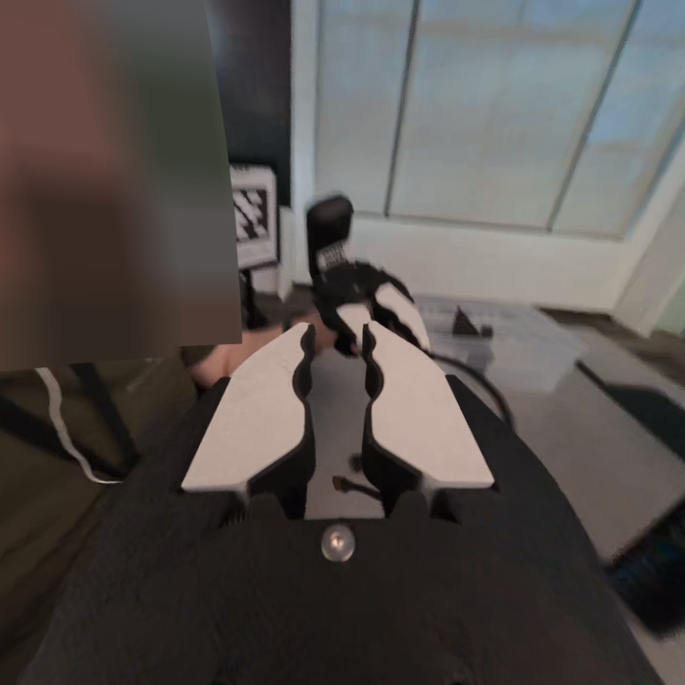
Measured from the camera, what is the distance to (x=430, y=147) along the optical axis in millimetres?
2495

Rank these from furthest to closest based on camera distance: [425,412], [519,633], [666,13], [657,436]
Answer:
[666,13] → [657,436] → [425,412] → [519,633]

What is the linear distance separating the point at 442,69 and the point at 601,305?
2671mm

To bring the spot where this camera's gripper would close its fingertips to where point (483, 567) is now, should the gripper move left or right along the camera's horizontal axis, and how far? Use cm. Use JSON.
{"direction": "right", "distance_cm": 2.4}

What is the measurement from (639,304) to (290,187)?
10.989ft

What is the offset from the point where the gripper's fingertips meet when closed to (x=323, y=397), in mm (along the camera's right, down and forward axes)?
(-29, 97, 322)

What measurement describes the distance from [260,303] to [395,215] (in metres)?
1.529

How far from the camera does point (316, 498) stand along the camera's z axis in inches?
12.63

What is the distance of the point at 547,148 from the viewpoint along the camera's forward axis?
244.1 centimetres

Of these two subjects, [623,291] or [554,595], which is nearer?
[554,595]

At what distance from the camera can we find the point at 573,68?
2.204 m

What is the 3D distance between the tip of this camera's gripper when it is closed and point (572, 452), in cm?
44.4

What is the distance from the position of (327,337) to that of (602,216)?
350.5 centimetres

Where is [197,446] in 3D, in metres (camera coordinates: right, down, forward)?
(-0.036, 0.026, 0.072)

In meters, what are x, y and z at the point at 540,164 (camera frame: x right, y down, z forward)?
(1.718, -1.547, 2.496)

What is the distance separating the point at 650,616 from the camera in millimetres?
238

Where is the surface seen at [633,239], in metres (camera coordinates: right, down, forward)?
(2.693, -0.951, 2.663)

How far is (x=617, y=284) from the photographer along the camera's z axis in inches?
112.44

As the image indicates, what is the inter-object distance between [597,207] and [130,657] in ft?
12.139

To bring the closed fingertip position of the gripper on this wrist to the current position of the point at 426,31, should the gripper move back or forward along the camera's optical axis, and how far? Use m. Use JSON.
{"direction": "forward", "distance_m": 2.022}

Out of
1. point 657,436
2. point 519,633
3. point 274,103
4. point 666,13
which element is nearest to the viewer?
point 519,633

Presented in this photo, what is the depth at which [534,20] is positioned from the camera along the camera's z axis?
2102mm

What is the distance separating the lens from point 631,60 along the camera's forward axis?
2.158m

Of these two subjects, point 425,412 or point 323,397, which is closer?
point 425,412

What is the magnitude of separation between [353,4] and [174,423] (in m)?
3.165

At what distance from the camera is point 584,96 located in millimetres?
2270

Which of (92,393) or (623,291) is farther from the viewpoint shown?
(623,291)
